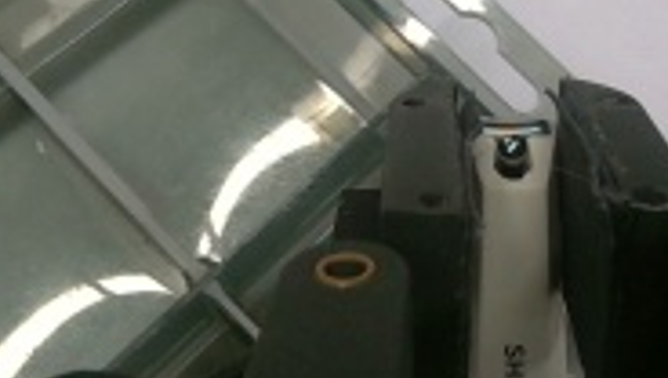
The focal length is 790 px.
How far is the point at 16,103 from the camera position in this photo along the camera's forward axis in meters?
0.165

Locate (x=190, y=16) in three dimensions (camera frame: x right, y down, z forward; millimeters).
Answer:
(-30, -37, 171)

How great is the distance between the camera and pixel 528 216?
7.7 centimetres

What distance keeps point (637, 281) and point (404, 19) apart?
0.119 metres

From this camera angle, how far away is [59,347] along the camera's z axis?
0.156 m

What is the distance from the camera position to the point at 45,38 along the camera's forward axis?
16.9 centimetres

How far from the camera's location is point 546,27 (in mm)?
174

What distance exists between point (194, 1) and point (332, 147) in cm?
4.4

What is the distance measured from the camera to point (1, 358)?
15.5cm

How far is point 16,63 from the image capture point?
0.168m

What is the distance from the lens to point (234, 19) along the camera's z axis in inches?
6.74

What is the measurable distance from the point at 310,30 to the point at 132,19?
37 mm

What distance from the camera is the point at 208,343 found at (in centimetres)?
15.3

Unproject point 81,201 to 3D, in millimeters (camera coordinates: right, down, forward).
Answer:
(-48, 2, 161)

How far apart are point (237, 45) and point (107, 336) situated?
64 mm

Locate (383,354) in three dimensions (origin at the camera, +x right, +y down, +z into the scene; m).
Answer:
(0.003, 0.010, 0.051)
